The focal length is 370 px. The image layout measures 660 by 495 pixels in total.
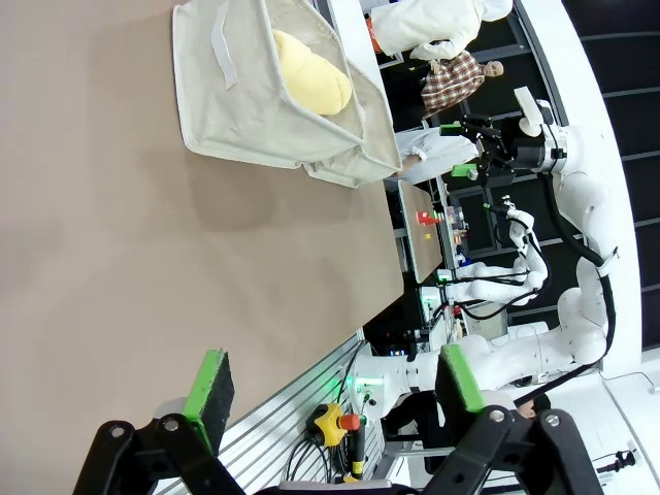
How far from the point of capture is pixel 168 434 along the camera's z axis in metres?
0.091

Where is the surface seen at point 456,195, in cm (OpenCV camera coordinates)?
(150.3, -68.3, 420.6)

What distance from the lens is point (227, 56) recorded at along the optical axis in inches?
13.95

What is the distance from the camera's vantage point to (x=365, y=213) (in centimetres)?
96.7

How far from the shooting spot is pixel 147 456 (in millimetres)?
88

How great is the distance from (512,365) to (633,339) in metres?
3.690

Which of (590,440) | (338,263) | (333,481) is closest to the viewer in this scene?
(338,263)

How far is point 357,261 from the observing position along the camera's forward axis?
0.835 m

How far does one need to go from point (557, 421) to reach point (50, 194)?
1.110ft

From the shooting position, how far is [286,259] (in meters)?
0.559

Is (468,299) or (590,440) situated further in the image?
(590,440)

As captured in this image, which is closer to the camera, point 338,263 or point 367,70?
point 338,263

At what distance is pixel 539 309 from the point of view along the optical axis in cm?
391.4

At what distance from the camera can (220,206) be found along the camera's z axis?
43.6 centimetres

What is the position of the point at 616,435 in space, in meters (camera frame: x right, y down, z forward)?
(2.802, 1.778, 2.544)

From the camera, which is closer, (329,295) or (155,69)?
(155,69)

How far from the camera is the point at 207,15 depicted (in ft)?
1.195

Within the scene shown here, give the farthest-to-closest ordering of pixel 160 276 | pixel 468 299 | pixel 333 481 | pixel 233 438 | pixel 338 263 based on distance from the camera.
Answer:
pixel 468 299, pixel 333 481, pixel 338 263, pixel 233 438, pixel 160 276

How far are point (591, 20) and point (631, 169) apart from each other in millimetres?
1836

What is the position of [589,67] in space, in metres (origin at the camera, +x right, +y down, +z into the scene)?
(2.896, -2.066, 3.062)

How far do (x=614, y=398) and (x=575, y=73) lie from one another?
3.582 metres

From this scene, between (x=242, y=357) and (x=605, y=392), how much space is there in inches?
174.92
